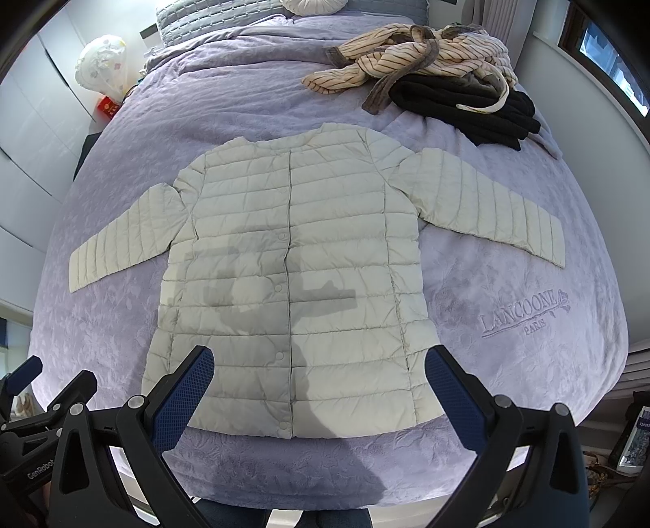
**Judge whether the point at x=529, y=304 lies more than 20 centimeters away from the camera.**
Yes.

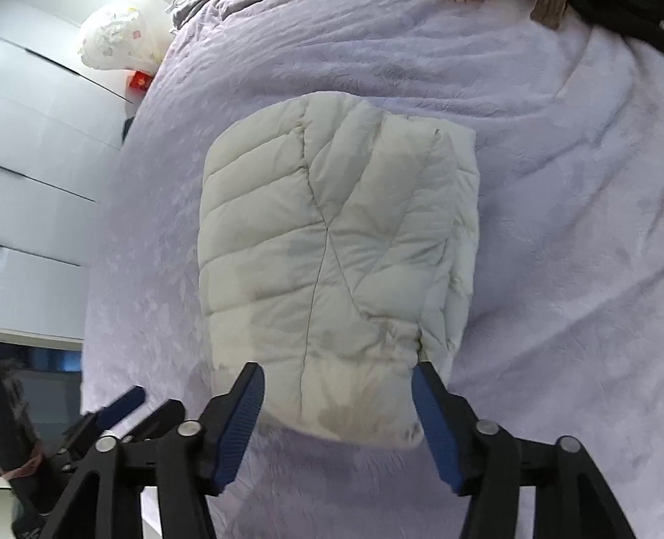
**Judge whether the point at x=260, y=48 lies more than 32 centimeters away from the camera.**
Yes.

